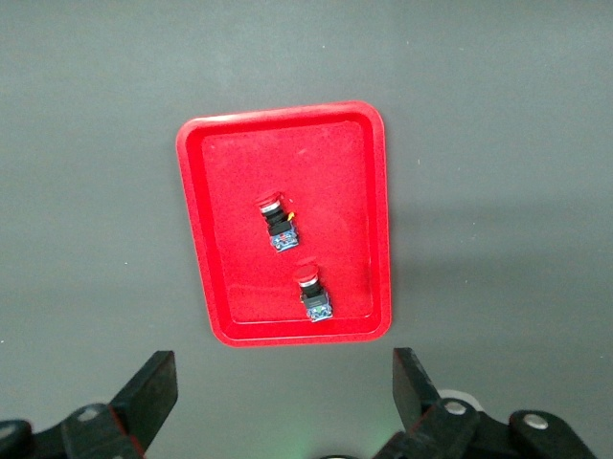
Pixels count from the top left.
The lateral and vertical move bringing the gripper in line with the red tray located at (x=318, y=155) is 0.8 inches to the right and 5.4 inches up.
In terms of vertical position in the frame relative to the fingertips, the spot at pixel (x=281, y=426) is further down.
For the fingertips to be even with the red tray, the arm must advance 13.4 inches.
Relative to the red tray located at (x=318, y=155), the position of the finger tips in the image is lower.
